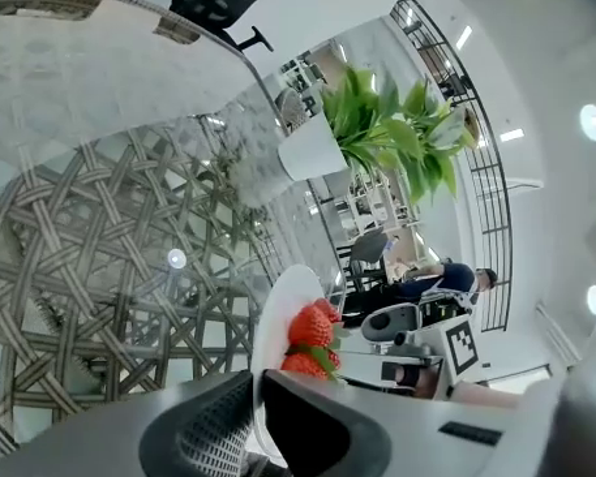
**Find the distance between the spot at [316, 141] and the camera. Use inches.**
The depth is 12.2 inches.

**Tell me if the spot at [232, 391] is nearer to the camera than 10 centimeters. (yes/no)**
yes

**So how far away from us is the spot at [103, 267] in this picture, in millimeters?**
Depth: 77 millimeters.

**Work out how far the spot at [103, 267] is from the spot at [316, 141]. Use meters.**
My estimate is 0.318 meters.

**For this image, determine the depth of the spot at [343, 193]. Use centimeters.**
It's about 142.8 centimeters away.

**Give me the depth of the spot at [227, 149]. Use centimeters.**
It's roughly 22.8 centimeters from the lens.

